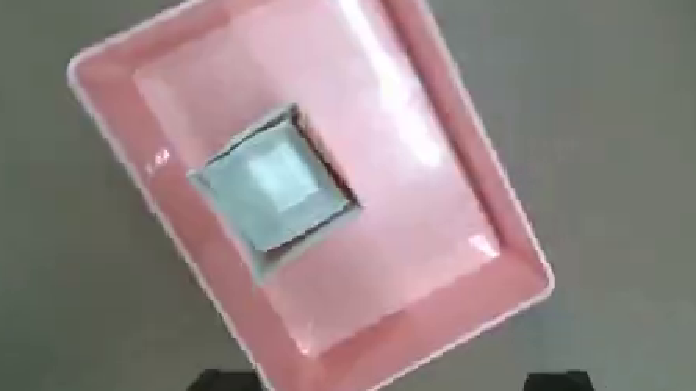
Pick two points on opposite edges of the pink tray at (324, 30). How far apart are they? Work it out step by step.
Actual span ≈ 24.0 cm
Edges: (178, 247), (469, 102)
Span in pixels = √((469 - 178)² + (247 - 102)²) = 325 px
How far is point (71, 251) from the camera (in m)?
0.52
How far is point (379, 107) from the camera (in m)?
0.54
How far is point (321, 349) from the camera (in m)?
0.57
